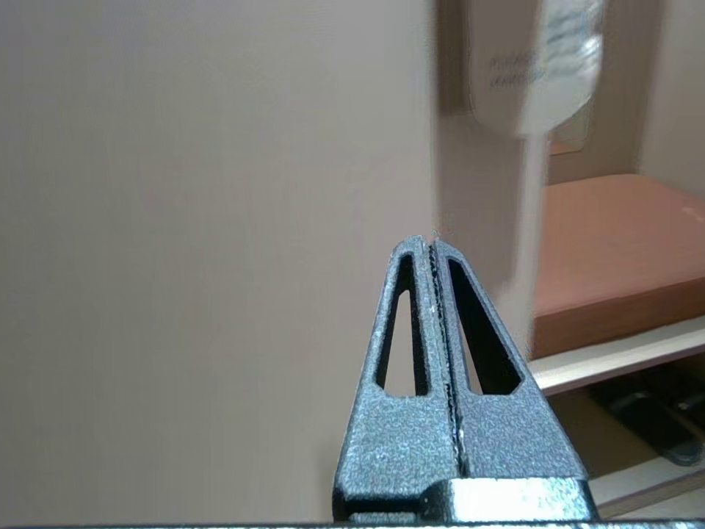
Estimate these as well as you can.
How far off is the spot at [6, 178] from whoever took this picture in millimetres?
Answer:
About 302 mm from the camera.
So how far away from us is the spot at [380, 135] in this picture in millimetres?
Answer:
Looks like 347 mm.
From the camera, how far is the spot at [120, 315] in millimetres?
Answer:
It's 358 mm away.
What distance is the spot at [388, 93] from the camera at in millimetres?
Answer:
The depth is 335 mm.
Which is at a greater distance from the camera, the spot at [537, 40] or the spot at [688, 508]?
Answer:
I'd go with the spot at [688, 508].
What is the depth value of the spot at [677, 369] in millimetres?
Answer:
Maybe 1059 mm.
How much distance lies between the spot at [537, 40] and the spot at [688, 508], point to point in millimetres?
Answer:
approx 1022 mm
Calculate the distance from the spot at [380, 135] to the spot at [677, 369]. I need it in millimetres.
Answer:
Looks like 1078 mm.
